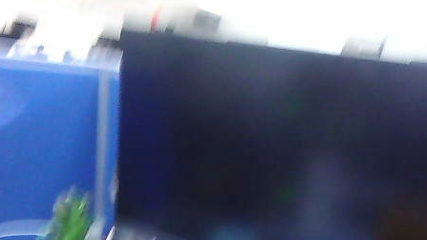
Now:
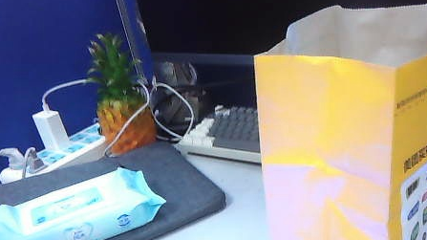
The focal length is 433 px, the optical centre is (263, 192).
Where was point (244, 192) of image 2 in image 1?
out of view
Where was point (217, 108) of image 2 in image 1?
out of view
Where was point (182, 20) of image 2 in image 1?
[151, 210]
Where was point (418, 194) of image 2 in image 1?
out of view
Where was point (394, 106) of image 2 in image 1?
out of view
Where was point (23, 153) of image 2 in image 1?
out of view
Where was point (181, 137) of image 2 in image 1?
out of view
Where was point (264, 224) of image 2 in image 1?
out of view
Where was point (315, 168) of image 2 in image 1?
out of view
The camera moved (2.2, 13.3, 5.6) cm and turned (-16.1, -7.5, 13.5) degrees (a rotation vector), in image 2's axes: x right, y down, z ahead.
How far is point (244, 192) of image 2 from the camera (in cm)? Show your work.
Match in image 1: out of view, so can't triangulate
Depth by eye ≈ 68.8 cm
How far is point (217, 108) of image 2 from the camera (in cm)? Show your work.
Match in image 1: out of view, so can't triangulate
Depth by eye ≈ 88.6 cm
